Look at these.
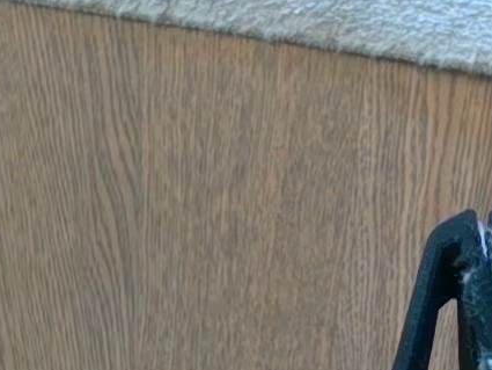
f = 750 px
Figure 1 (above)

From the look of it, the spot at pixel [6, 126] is 20 inches from the camera.
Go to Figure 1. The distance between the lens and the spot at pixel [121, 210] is 19 inches.
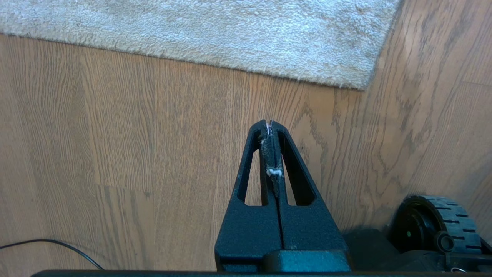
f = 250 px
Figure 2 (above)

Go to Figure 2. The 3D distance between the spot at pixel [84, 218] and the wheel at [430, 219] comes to 28 inches.
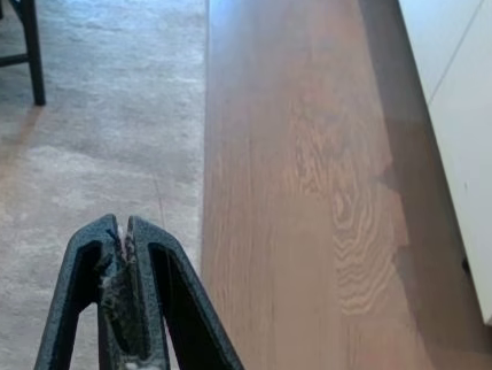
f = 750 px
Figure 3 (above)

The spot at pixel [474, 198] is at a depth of 59 inches.
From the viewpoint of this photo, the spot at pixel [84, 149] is 65 inches away.
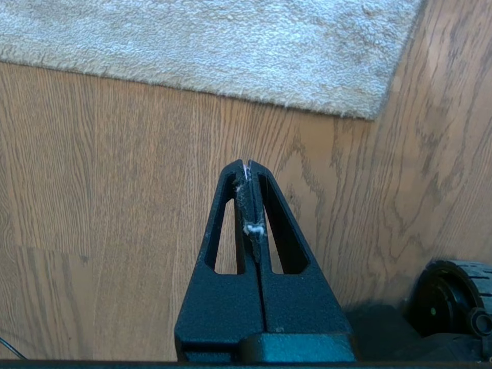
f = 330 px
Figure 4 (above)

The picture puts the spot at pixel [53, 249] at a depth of 20 inches.
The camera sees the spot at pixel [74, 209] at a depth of 19 inches.
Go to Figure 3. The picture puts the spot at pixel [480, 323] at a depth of 60 inches.
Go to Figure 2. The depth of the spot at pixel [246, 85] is 17 inches.
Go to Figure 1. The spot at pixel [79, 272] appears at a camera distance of 20 inches.
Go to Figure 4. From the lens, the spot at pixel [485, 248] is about 21 inches away.
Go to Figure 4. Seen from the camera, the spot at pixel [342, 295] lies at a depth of 22 inches.
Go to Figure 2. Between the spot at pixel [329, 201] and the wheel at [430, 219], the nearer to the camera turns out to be the wheel at [430, 219].
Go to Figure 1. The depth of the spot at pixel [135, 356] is 21 inches.
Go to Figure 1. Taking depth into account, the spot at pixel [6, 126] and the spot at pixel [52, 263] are 4 inches apart.
